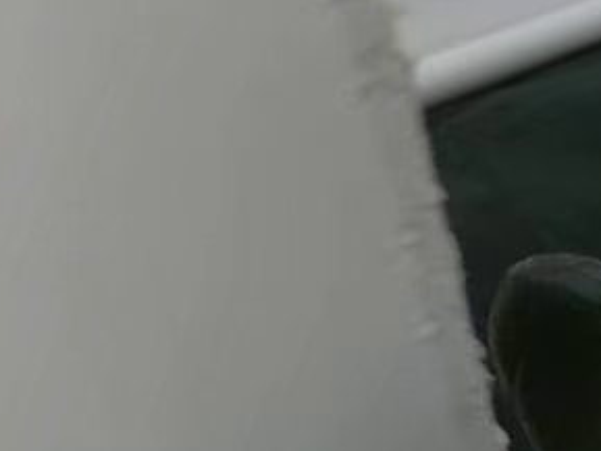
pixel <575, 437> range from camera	8 cm
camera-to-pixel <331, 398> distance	6 cm
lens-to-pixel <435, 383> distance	6 cm
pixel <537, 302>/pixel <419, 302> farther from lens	pixel <537, 302>
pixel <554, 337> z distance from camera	9 cm
